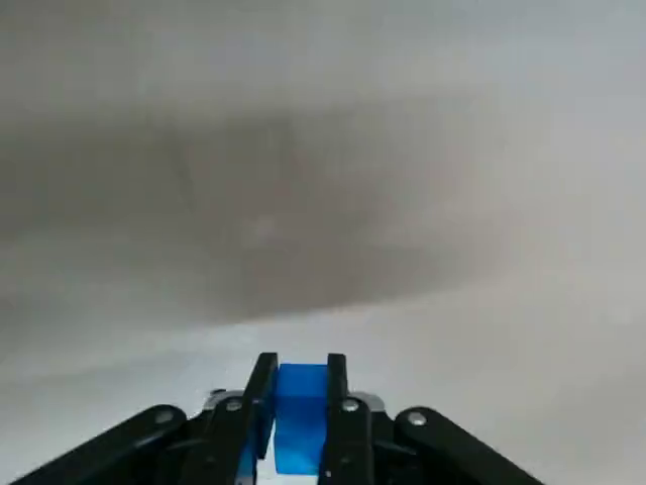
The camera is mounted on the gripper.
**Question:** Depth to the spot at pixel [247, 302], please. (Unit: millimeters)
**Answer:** 211 mm

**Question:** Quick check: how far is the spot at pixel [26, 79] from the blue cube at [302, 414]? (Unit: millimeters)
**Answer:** 176 mm

